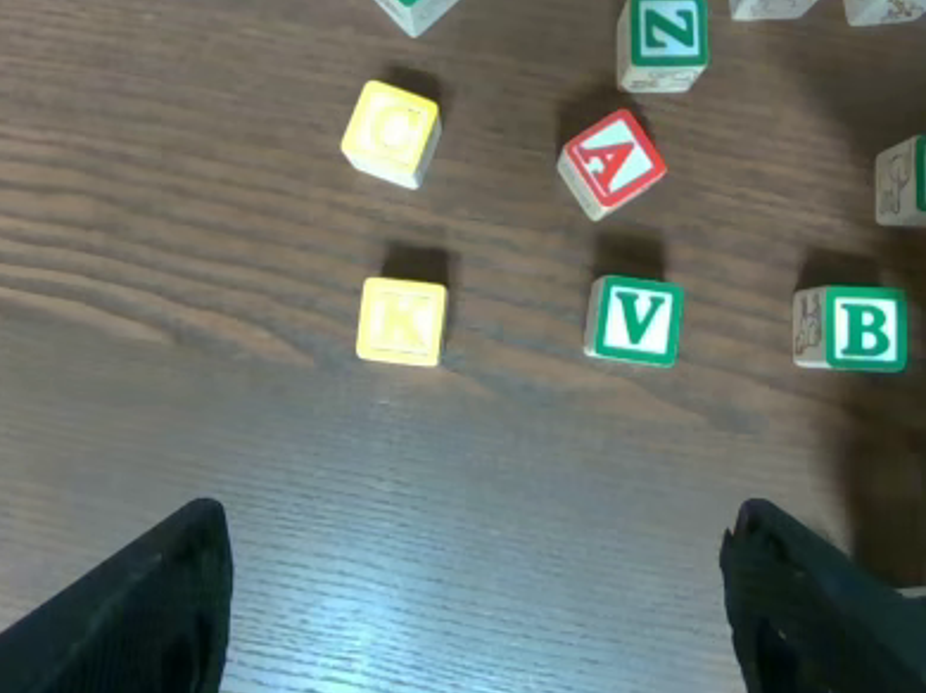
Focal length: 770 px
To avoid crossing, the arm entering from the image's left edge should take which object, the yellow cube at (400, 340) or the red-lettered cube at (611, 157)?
The yellow cube.
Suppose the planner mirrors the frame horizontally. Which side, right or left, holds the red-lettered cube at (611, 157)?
Left.
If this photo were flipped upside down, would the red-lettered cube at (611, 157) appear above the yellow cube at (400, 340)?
No.
